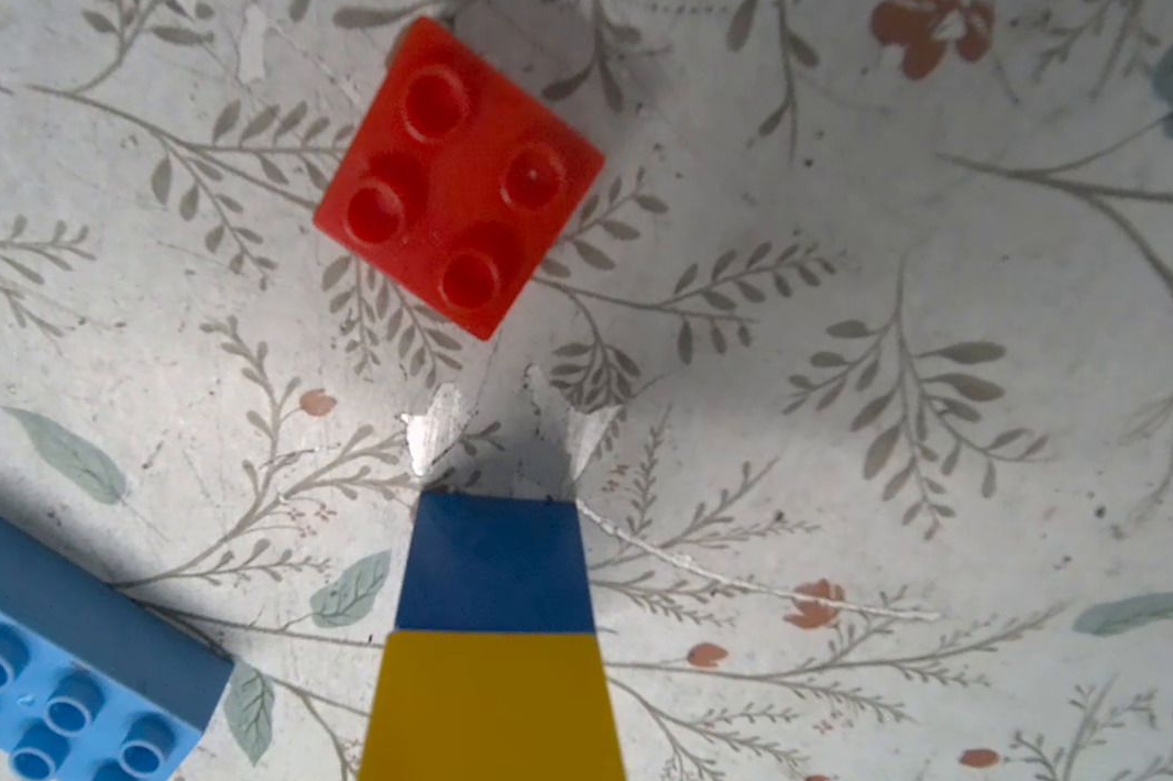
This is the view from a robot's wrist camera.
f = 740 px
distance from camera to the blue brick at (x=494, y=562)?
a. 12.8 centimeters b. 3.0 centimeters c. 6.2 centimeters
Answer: a.
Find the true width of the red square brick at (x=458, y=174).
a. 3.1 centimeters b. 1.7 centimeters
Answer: a.
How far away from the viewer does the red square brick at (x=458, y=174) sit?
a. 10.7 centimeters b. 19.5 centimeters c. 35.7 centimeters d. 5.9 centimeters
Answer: a.
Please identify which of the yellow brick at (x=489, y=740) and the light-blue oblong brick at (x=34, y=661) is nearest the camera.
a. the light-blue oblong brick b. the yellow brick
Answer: b.
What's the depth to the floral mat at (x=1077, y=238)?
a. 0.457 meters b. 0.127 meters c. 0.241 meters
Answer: b.
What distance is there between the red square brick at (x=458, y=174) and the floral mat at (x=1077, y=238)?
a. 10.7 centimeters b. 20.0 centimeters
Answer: a.
